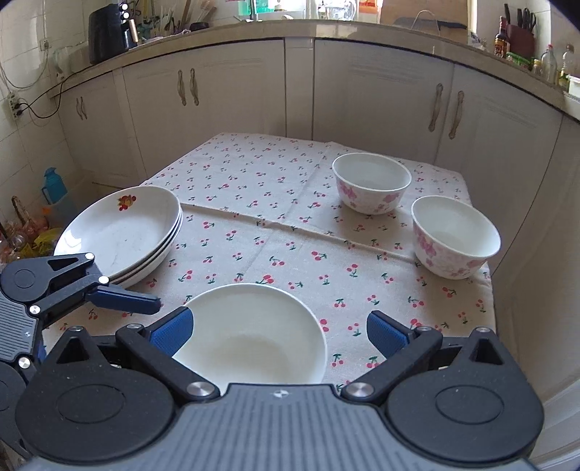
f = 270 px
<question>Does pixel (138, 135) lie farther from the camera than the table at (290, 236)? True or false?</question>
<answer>True</answer>
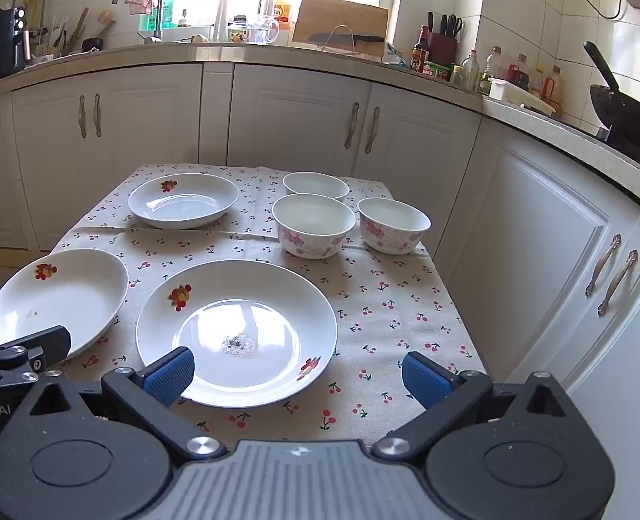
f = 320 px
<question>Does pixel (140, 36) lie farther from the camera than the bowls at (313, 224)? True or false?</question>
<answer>True</answer>
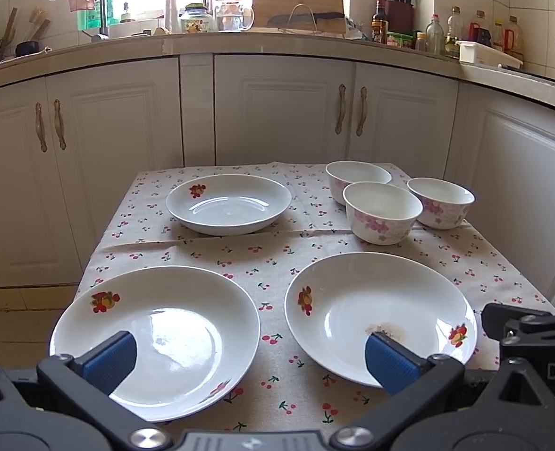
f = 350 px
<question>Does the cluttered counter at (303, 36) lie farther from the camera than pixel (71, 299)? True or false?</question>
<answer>False</answer>
